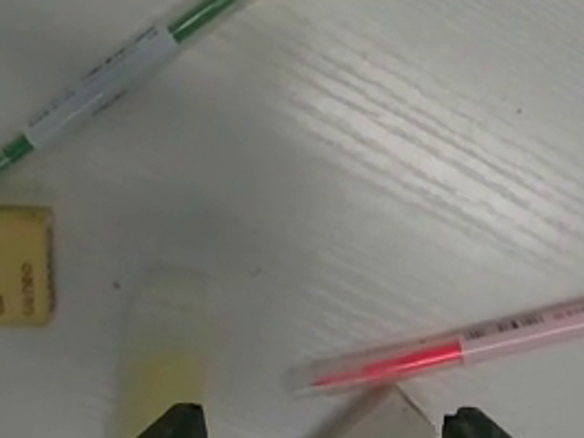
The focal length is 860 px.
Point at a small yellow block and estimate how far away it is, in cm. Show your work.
Position in the image: (7, 241)
Edges: (8, 206), (8, 325)
Apparent span = 325 - 206 = 119 px
True span: about 3.3 cm
Depth = focal length * true span / apparent span = 860 * 3.3 / 119 = 23.8 cm
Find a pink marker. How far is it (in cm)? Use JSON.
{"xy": [576, 318], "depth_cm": 26.4}
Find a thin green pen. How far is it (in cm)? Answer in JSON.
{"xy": [143, 55], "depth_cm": 23.5}
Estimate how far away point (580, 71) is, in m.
0.250
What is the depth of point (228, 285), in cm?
25.4
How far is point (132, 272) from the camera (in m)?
0.251
